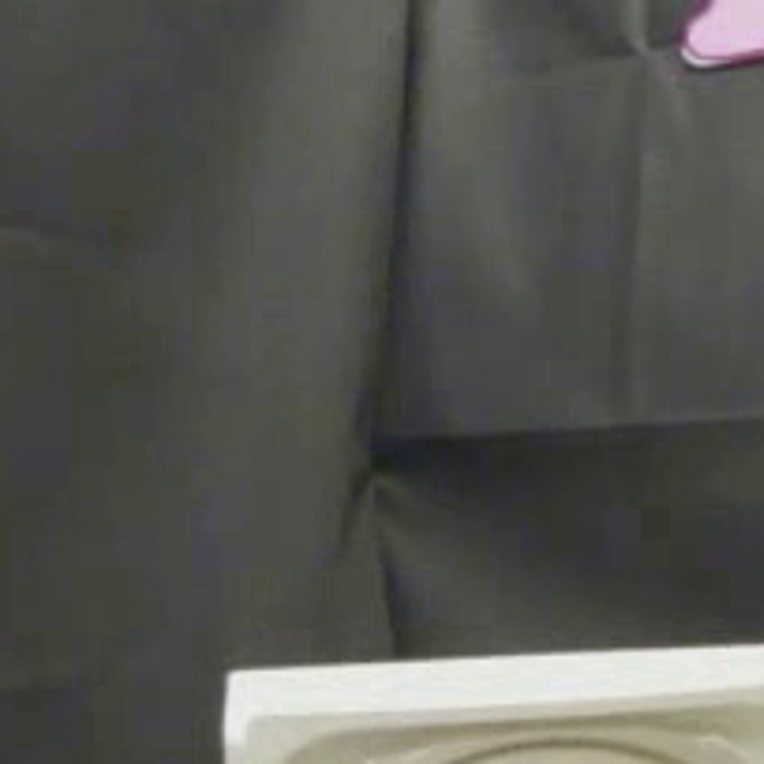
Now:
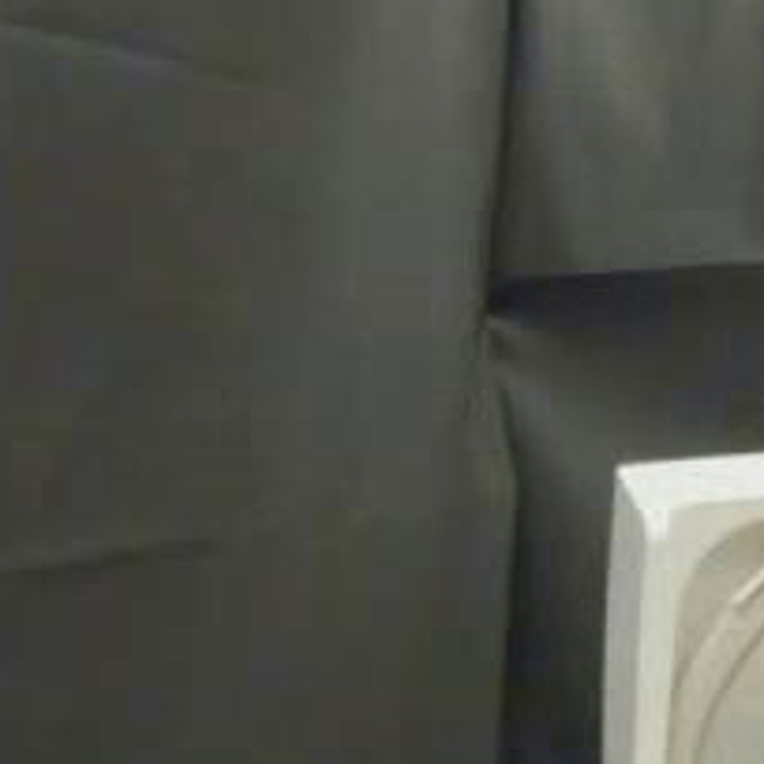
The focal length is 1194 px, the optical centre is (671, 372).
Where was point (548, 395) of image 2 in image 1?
[428, 552]
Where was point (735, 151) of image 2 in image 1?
[596, 312]
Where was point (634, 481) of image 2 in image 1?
[239, 690]
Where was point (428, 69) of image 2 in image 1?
[312, 230]
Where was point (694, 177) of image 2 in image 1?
[560, 336]
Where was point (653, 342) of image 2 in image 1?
[522, 504]
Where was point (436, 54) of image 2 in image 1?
[320, 215]
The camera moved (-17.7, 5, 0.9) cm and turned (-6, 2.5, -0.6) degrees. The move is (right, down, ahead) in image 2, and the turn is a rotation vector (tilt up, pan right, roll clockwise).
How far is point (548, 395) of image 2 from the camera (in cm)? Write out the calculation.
In image 1: (428, 552)
Lens distortion: too large to triangulate
Estimated depth ≈ 115.2 cm
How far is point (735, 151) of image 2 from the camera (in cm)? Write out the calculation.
In image 1: (596, 312)
Lens distortion: too large to triangulate
Estimated depth ≈ 110.7 cm
